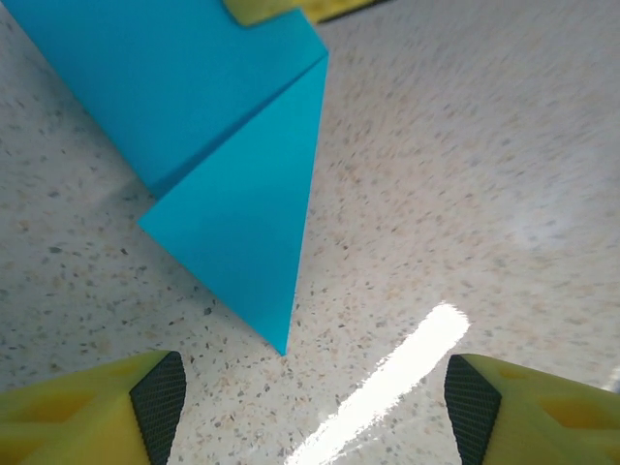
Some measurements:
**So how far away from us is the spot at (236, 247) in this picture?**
6.2 in

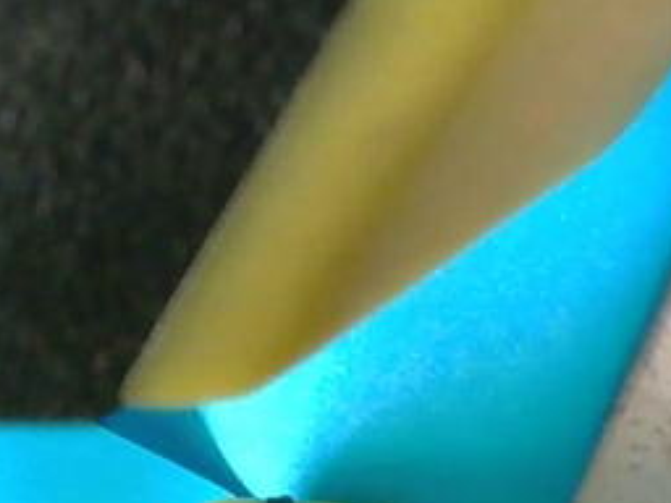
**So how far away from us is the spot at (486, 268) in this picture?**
3.3 in

